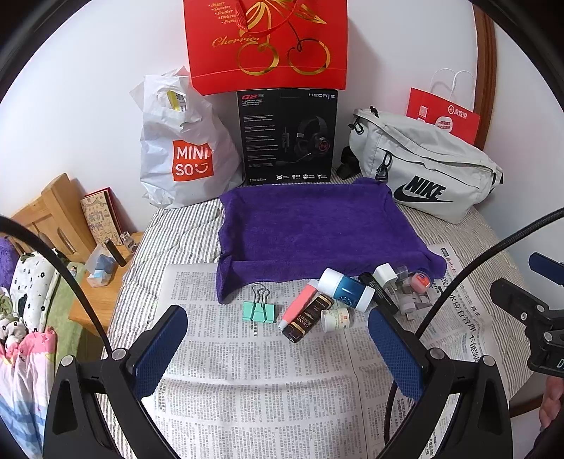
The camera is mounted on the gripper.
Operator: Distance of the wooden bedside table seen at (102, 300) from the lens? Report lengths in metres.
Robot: 0.478
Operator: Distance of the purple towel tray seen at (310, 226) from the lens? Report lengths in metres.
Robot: 0.396
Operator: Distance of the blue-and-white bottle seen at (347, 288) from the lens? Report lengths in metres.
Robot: 0.269
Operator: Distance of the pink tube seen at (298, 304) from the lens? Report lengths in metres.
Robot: 0.281
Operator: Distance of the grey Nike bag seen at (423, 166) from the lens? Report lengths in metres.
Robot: 0.370
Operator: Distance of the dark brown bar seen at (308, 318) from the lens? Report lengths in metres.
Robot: 0.267
